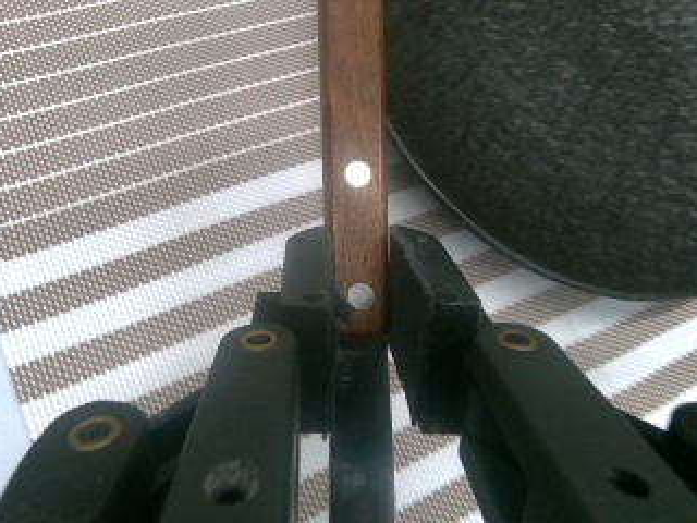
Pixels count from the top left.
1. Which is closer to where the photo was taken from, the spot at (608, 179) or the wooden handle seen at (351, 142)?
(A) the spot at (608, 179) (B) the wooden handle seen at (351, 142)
(B)
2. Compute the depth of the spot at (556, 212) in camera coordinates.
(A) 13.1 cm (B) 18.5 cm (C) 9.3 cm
(B)
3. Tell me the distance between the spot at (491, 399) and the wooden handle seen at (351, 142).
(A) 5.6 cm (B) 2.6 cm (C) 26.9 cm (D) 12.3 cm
(A)
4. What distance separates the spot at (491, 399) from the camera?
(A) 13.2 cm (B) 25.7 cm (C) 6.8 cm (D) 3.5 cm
(C)
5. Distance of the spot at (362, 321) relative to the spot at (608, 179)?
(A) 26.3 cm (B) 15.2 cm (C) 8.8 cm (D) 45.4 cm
(B)
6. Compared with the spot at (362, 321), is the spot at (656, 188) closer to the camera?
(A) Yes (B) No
(B)
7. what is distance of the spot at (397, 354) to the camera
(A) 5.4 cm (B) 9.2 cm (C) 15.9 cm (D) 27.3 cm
(B)
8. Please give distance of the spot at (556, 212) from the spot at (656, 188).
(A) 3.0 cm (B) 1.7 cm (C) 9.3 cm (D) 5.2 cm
(D)
